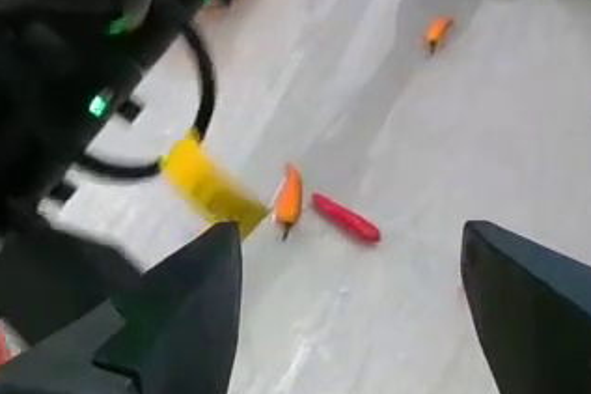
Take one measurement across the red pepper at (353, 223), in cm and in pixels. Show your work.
Actual span ≈ 5.8 cm
Opposite edges: (311, 200), (379, 238)
Span in the image = sqrt((379 - 311)^2 + (238 - 200)^2) = 78 px
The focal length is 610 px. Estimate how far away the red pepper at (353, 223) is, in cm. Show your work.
Distance = focal length * actual span / span in the image = 610 * 5.8 / 78 = 45.4 cm
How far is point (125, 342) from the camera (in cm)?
6.4
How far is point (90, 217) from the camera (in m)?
0.427
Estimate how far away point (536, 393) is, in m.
0.080
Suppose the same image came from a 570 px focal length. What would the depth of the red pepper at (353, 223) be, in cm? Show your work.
Distance = focal length * actual span / span in the image = 570 * 5.8 / 78 = 42.4 cm
